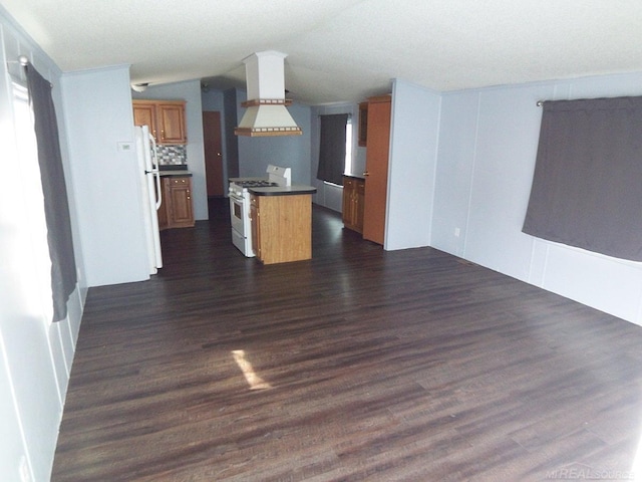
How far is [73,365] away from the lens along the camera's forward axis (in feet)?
9.78

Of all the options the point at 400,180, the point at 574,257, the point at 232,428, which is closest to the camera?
the point at 232,428

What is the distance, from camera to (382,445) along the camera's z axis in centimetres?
225

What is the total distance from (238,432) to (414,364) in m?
1.36

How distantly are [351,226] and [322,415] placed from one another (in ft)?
16.0

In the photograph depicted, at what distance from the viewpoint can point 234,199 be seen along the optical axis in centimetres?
588

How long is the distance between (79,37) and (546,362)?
3.97 m

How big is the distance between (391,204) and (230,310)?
2.88m

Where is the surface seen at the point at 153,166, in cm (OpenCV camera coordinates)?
(-199, -89, 503)

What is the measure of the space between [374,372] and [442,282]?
2117mm

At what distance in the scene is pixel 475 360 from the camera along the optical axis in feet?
10.2

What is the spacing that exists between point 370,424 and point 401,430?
0.58 feet

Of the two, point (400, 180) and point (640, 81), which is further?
point (400, 180)

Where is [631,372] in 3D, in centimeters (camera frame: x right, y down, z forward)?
(220, 93, 299)

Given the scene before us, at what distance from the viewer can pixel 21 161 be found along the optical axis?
2.19 m

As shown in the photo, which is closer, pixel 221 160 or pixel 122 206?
pixel 122 206

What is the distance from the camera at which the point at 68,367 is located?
285 cm

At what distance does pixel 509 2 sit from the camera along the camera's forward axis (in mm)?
2809

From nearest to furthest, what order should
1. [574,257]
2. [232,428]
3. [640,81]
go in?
[232,428] → [640,81] → [574,257]

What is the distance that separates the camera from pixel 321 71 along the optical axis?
598cm

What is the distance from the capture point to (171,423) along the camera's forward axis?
2.39 m

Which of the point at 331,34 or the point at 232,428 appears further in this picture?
the point at 331,34

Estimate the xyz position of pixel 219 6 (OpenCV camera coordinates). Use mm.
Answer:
(-658, -1513, 2725)
